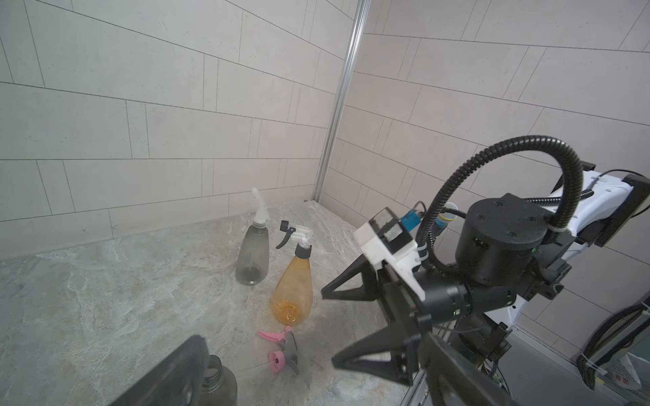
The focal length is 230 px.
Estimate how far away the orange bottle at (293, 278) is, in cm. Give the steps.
Actual size ≈ 20.7 cm
Endpoints: (289, 325), (299, 226)
Size in pixels = √((299 − 289)² + (325 − 226)²) = 100 px
Distance from the camera = focal length × actual size / size in pixels = 230 × 20.7 / 100 = 47.6 cm
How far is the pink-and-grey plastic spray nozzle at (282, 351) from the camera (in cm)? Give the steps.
Actual size ≈ 5.2 cm
Endpoints: (269, 355), (296, 348)
Size in pixels = √((296 − 269)² + (355 − 348)²) = 28 px
Distance from the camera = focal length × actual size / size in pixels = 230 × 5.2 / 28 = 42.7 cm
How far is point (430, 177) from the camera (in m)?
0.780
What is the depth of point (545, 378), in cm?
54.8
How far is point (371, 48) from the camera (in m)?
0.840
